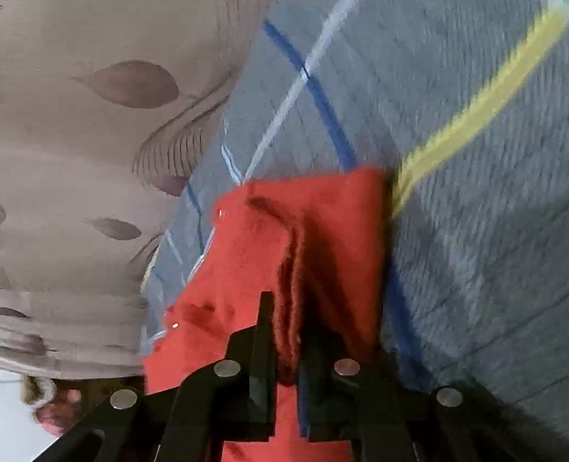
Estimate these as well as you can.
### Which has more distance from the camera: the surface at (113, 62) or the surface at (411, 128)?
The surface at (113, 62).

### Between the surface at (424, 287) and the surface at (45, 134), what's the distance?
35.9 cm.

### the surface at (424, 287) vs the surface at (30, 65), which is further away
The surface at (30, 65).

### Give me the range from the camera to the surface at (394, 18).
11.1 cm.

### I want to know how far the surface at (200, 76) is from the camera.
27.2 cm.

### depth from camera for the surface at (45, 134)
27.1 cm.

